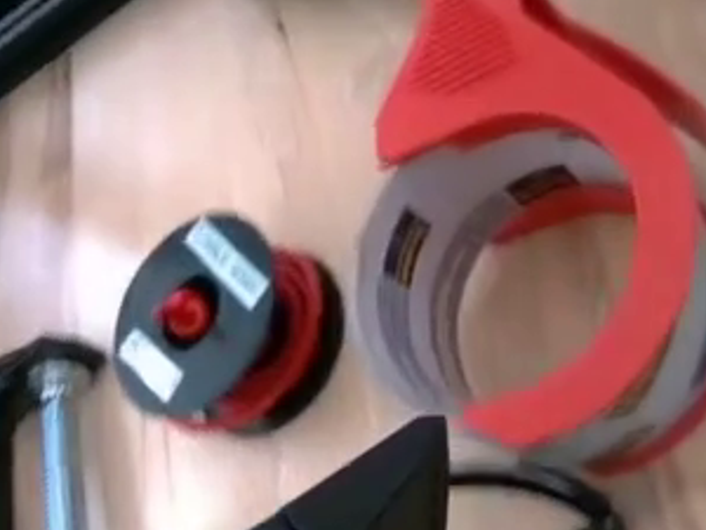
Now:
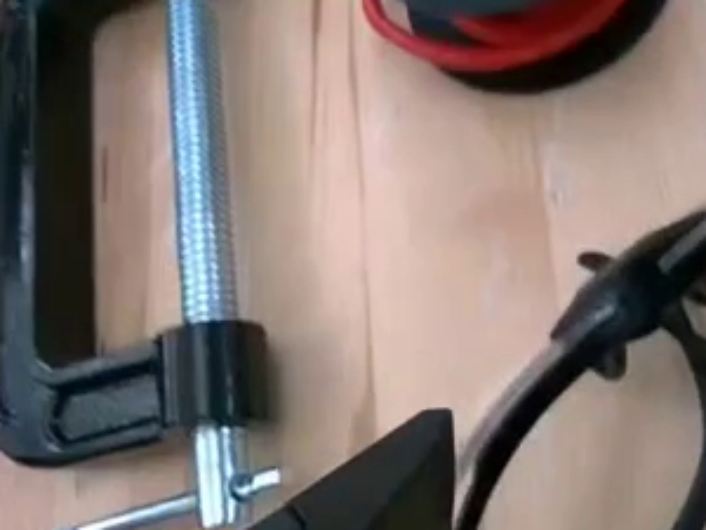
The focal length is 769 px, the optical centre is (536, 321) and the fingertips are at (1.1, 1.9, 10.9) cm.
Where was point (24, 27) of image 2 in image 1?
out of view
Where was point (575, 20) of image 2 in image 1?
[269, 387]
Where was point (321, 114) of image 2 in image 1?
[148, 465]
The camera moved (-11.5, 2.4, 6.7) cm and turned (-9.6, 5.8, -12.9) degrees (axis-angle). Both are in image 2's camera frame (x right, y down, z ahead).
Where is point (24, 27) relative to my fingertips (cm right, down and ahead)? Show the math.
Same point in image 1: out of view, so can't triangulate
Depth by eye ~ 20.3 cm
Right of the camera ~ -13.7 cm
Down from the camera ~ -7.9 cm
Offset = (right, down, depth) - fingertips = (-13.7, -7.9, 20.3) - (1.1, 1.9, 10.9) = (-14.8, -9.8, 9.4) cm
Would the fingertips close on that exact spot? no
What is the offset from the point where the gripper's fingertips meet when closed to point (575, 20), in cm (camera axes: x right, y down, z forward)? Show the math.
Same point in image 1: (269, 387)
Lens distortion: small
With the camera's turn undone = (269, 387) rotated by (9.6, -5.8, 12.9) degrees = (183, 185)
Disparity in x = 183 - 575 = -392 px
Pixels from centre = 183 - 536 = -353 px
Depth = (focal length * move right - pixels from centre * move ahead) / disparity = (769 * (-11.5) - (-353) * 6.7) / (-392) = (-8843.5 - (-2365.1)) / (-392) = -6478.4 / (-392) = 16.5 cm
Right of the camera = (x - centre x) * depth / focal length = (575 - 536) * 16.5 / 769 = 0.8 cm
Down from the camera = (y - centre y) * depth / focal length = (20 - 321) * 16.5 / 769 = -6.5 cm
Offset = (right, down, depth) - fingertips = (0.8, -6.5, 16.5) - (1.1, 1.9, 10.9) = (-0.3, -8.4, 5.6) cm
Would the fingertips close on that exact spot? no
